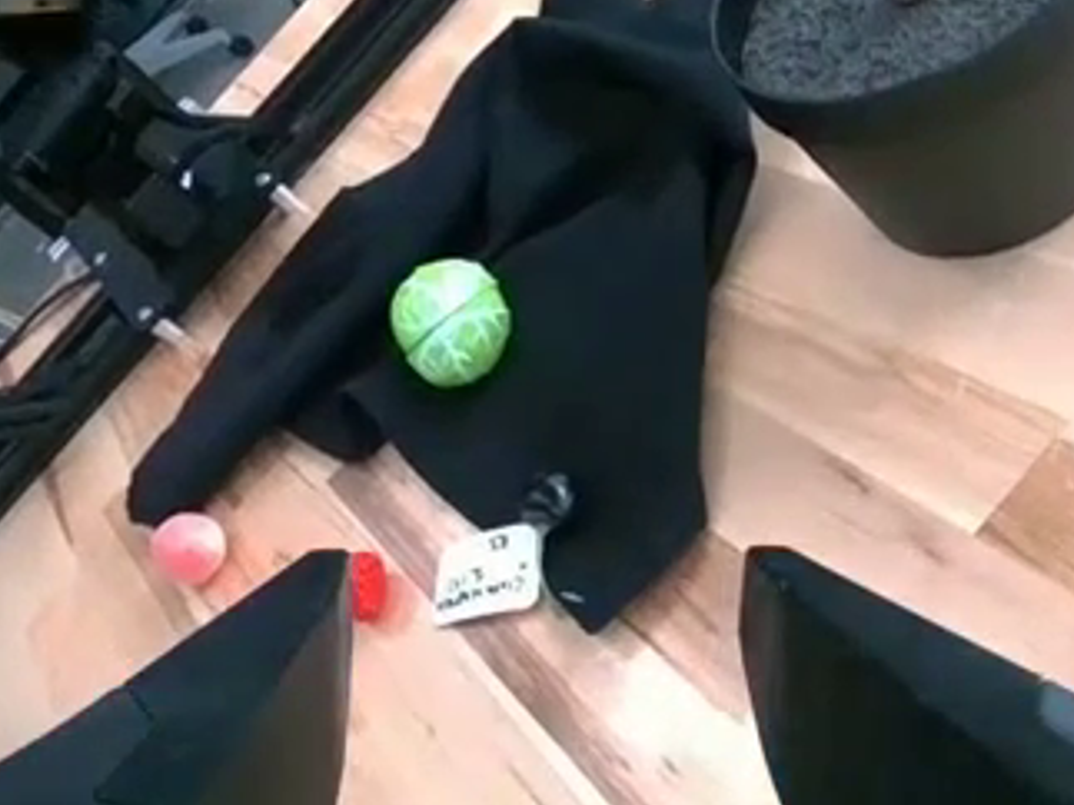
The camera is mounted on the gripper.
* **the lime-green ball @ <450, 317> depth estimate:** 449mm.
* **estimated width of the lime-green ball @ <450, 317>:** 48mm.
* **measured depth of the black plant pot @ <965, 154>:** 311mm.
